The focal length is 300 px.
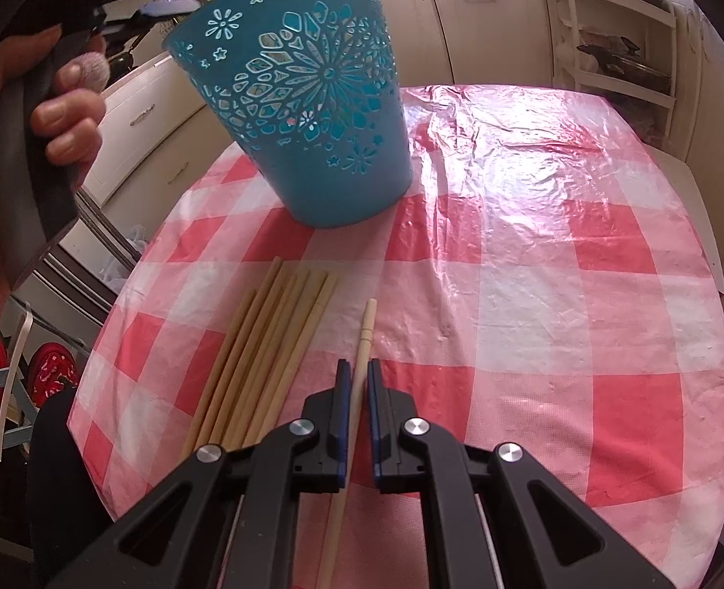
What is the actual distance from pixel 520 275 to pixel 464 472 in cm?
10.7

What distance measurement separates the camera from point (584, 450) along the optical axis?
80mm

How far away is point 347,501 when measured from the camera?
0.100 m

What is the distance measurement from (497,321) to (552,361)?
0.032 metres

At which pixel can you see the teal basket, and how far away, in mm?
[312,118], 126 mm

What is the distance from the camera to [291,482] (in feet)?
0.195

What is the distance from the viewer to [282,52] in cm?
9.3

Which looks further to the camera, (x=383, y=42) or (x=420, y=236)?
(x=420, y=236)

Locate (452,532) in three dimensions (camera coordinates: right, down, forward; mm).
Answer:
(18, 47, 43)

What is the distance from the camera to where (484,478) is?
2.47 inches

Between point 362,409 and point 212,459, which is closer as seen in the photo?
point 212,459

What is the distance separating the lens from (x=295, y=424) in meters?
0.079

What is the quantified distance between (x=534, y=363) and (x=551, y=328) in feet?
0.064

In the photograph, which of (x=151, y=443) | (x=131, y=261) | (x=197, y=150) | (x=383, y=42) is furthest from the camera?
(x=197, y=150)

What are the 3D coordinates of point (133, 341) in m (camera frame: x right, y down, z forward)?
(-0.198, 0.040, 0.200)

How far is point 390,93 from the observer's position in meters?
0.137

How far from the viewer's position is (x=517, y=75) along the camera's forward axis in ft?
2.326
